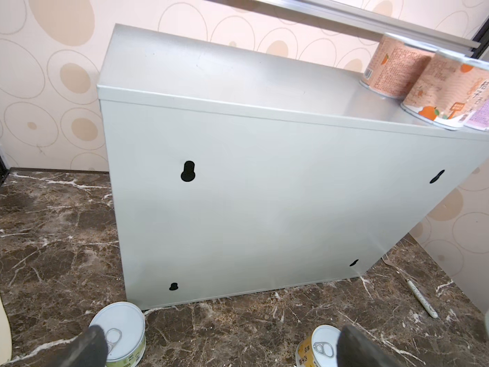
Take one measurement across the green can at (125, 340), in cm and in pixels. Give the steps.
Real size ≈ 9.1 cm
Opposite edges: (110, 304), (135, 365)
Apparent size = √((135 - 110)² + (365 - 304)²) = 66 px
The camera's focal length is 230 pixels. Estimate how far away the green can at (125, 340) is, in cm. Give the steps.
Depth = focal length × real size / apparent size = 230 × 9.1 / 66 = 31.7 cm
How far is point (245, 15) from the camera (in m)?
0.495
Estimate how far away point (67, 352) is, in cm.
7.7
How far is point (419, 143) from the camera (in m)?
0.291
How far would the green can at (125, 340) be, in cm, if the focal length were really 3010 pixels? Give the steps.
Depth = focal length × real size / apparent size = 3010 × 9.1 / 66 = 415.0 cm
